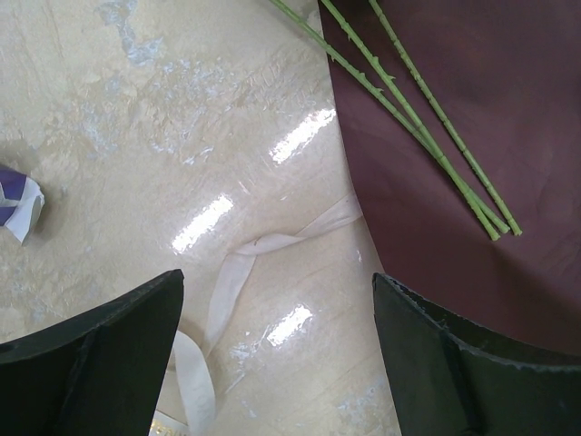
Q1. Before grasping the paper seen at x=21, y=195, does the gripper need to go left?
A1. Yes

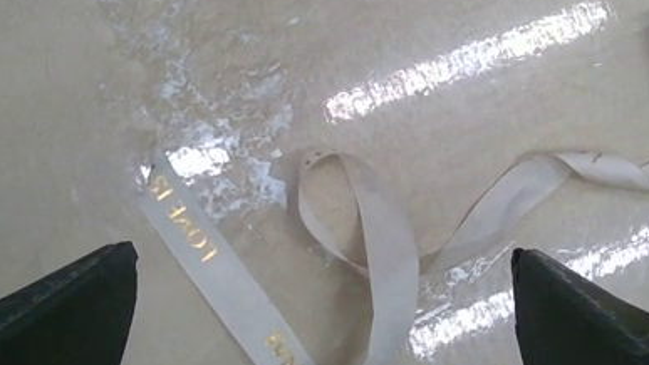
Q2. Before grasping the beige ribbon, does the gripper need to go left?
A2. Yes

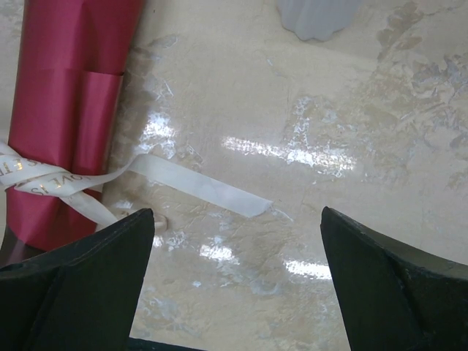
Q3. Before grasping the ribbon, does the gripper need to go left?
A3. Yes

